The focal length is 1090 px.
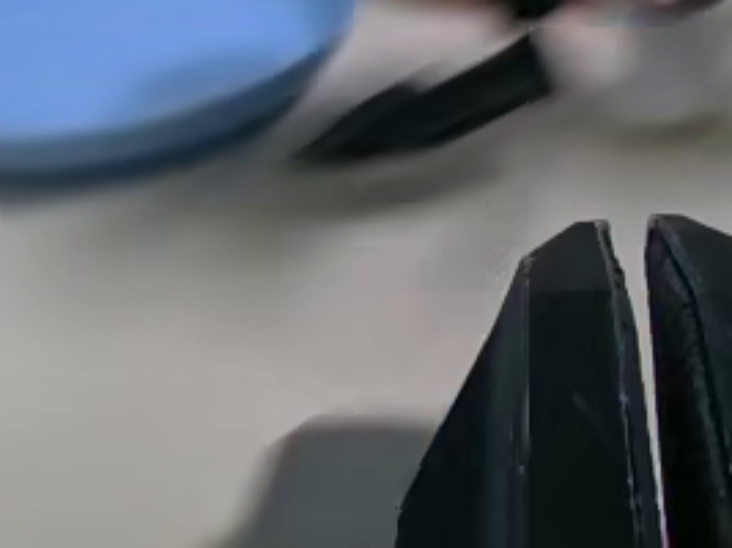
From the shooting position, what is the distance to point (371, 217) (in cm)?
32.6

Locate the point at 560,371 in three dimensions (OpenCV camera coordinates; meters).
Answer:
(0.013, 0.006, 0.071)

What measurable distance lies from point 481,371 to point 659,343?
14 mm

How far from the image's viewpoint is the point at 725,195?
322mm

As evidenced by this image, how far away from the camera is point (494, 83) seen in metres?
0.309

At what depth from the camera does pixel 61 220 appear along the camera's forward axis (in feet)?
1.098

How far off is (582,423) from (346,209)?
265 mm

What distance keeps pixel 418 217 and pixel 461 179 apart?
2.4 centimetres

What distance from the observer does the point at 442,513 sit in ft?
0.213

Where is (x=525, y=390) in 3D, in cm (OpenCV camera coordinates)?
(1.0, 0.7, 6.9)

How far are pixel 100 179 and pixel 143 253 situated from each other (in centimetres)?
4.5

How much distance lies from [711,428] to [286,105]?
316mm

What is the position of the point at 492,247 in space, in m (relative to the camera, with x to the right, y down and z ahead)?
(0.037, -0.008, 0.310)

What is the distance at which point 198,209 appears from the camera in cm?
33.4

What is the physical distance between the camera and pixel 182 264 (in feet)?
1.029

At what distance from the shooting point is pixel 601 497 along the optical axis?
6.2cm

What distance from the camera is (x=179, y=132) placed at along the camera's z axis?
1.130ft
